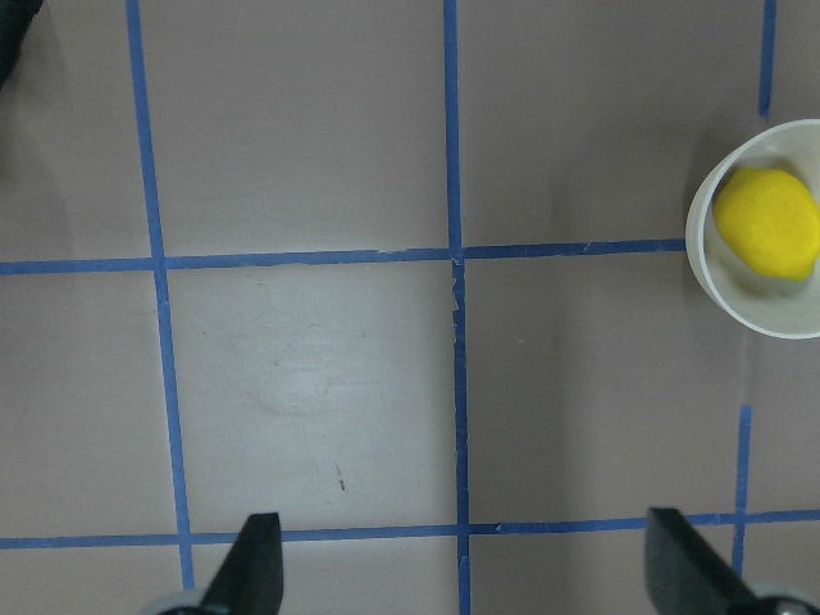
How far do you have to raise or lower the gripper, in its own frame, to point straight at the bowl at pixel (769, 318)? Measure in centimetres. Leave out the unit. Positive means up.
Answer:
+1.8
How far in the gripper's pointing direction does the bowl at pixel (769, 318) lie beyond the fingertips? Measure in centimetres. Leave out the unit.
Answer:
29.7
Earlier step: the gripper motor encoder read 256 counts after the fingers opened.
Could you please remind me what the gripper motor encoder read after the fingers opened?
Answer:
The gripper motor encoder read 256 counts.
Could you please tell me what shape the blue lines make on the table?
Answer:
The blue lines form a grid of roughly rectangular cells.
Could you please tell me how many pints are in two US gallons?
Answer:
There are 16 US pints in two US gallons.
Relative to my fingertips, how far to the side is the lemon at pixel (769, 222)? Measure in centimetres. Leave out the unit. Count left as positive.
Answer:
-23.9
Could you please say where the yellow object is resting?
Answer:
Inside the white bowl
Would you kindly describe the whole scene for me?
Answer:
The camera looks down at a pale surface marked with blue lines. A white, round container with a yellow object in it is at the right edge, and part of a dark object shows in the top left corner. Dark gripper fingers are visible along the bottom of the view.
Lateral offset, tool tip to the bowl at pixel (769, 318)? Measure in centimetres. Leave out the unit. Positive means left.
Answer:
-25.6
